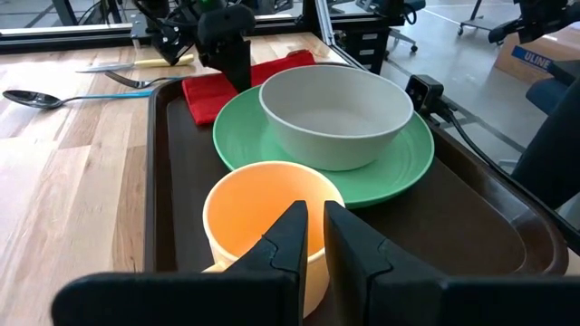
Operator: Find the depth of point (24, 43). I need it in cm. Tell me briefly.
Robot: About 61.1 cm.
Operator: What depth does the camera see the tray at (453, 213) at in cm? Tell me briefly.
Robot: About 30.2 cm.
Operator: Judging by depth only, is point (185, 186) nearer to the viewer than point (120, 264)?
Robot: No
